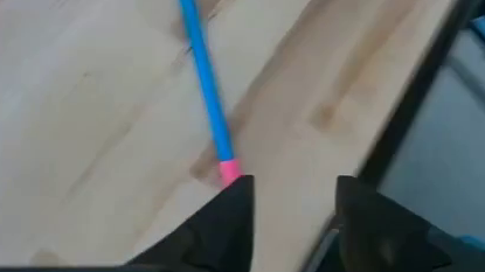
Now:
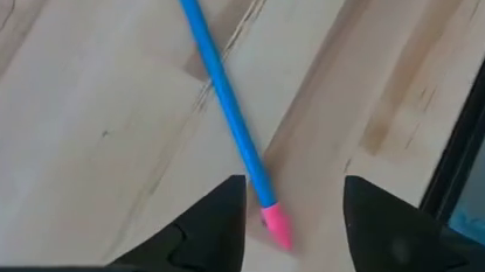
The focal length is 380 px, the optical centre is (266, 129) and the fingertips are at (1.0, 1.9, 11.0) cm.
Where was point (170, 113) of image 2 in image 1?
[150, 67]
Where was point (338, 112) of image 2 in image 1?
[294, 91]
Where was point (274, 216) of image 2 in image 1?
[230, 170]
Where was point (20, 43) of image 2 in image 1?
out of view
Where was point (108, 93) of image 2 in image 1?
[95, 40]
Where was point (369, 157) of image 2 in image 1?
[316, 132]
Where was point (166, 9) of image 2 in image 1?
out of view
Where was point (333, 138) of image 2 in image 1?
[288, 112]
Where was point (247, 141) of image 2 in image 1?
[215, 103]
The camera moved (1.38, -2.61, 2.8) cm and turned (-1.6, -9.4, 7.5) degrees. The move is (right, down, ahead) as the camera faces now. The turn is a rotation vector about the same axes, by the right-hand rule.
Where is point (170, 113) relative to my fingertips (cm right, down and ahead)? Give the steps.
In image 1: (150, 67)
Lens distortion: small
Without the rotation = (150, 67) rotated by (1.6, 9.4, -7.5) degrees = (208, 70)
Disparity in y = 70 - 113 = -43 px
Pixels from centre = 70 - 129 = -59 px
Depth = (focal length * move down - pixels from centre * move ahead) / disparity = (380 * (-2.61) - (-59) * 2.8) / (-43) = (-991.8 - (-165.2)) / (-43) = -826.6 / (-43) = 19.2 cm
Right of the camera = (x - centre x) * depth / focal length = (170 - 266) * 19.2 / 380 = -4.9 cm
Down from the camera = (y - centre y) * depth / focal length = (113 - 129) * 19.2 / 380 = -0.8 cm
From the fingertips = (right, down, depth) - fingertips = (-4.9, -0.8, 19.2) - (1.0, 1.9, 11.0) = (-5.9, -2.7, 8.2) cm
Would closing now pinch that exact spot? no
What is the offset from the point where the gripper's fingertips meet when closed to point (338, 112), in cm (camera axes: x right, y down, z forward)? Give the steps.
In image 1: (294, 91)
Lens distortion: small
Without the rotation = (294, 91) rotated by (1.6, 9.4, -7.5) degrees = (352, 72)
Disparity in y = 72 - 112 = -40 px
Pixels from centre = 72 - 129 = -57 px
Depth = (focal length * move down - pixels from centre * move ahead) / disparity = (380 * (-2.61) - (-57) * 2.8) / (-40) = (-991.8 - (-159.6)) / (-40) = -832.2 / (-40) = 20.8 cm
Right of the camera = (x - centre x) * depth / focal length = (338 - 266) * 20.8 / 380 = 3.9 cm
Down from the camera = (y - centre y) * depth / focal length = (112 - 129) * 20.8 / 380 = -0.9 cm
From the fingertips = (right, down, depth) - fingertips = (3.9, -0.9, 20.8) - (1.0, 1.9, 11.0) = (2.9, -2.8, 9.8) cm
Would closing now pinch that exact spot? no
